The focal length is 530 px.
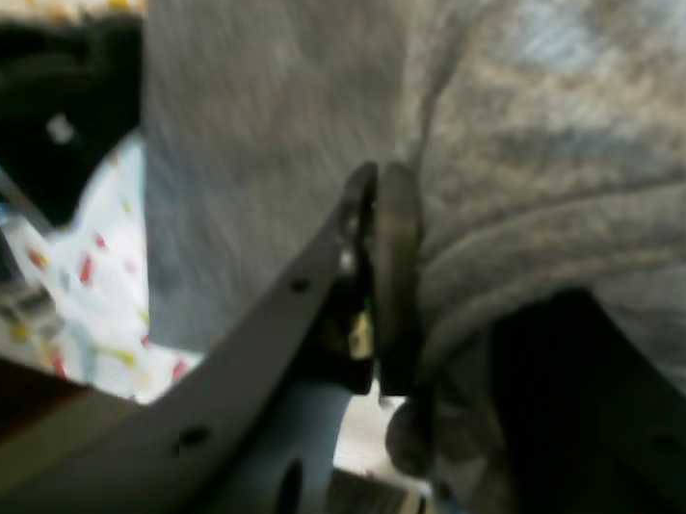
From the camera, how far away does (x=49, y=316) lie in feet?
1.056

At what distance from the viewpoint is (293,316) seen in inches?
3.13

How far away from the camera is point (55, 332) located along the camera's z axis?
0.323 m

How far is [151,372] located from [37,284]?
8.3 centimetres

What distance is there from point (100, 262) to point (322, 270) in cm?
23.8

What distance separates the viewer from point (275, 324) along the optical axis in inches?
3.12

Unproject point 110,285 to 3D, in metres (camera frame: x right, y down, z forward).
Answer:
(-0.118, 0.015, 0.297)

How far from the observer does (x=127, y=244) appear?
0.285 meters

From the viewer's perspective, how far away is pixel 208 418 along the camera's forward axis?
2.50 inches

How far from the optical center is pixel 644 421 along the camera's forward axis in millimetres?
56

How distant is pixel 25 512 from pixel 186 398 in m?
0.019

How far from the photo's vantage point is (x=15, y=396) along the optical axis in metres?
0.885

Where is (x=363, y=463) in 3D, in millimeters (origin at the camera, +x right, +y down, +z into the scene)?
(11, 101, 262)

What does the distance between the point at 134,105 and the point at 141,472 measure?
18.8 cm

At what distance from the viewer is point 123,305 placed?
298 millimetres

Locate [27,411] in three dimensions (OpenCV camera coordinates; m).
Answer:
(-0.486, 0.242, 0.917)
